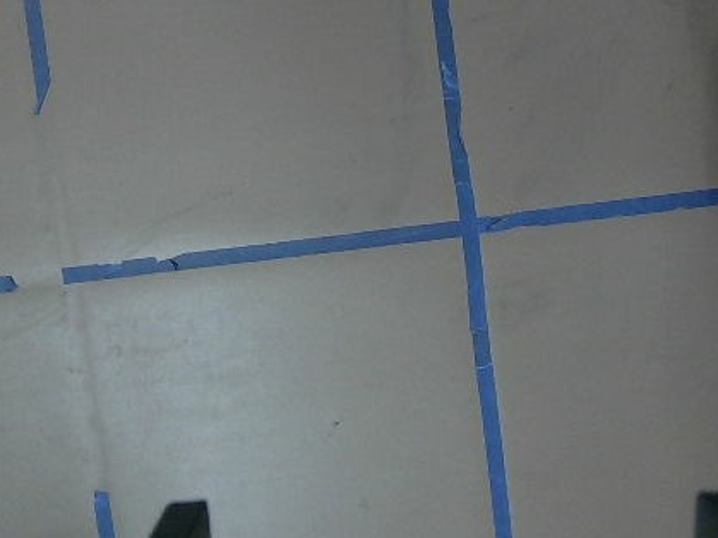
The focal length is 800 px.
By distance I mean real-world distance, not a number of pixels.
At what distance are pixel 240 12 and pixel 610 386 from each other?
31.1 centimetres

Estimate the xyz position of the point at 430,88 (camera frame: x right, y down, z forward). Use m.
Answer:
(0.042, -0.106, 0.461)

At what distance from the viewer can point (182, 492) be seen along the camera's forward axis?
505 millimetres

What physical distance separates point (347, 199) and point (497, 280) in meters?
0.101

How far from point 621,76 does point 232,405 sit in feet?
0.994

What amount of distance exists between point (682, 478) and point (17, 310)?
1.364ft

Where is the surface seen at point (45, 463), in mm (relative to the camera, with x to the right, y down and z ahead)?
(-195, 121, 512)

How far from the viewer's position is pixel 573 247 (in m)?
0.464

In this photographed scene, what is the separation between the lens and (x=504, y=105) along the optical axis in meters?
0.458

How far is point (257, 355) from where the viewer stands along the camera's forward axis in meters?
0.490

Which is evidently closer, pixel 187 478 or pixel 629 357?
pixel 629 357

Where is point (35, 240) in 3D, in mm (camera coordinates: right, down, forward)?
(-198, -18, 495)

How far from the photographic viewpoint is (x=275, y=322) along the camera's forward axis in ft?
1.596

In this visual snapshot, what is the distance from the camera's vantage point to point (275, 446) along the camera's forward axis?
1.627ft

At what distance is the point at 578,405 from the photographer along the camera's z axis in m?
0.475

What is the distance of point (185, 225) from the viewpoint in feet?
1.589

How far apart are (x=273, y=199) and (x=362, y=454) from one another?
0.538 feet

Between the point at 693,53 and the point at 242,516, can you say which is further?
the point at 242,516

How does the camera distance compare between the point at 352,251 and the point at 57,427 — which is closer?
the point at 352,251

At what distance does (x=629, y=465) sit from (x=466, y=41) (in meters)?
0.269

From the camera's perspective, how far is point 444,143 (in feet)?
1.521
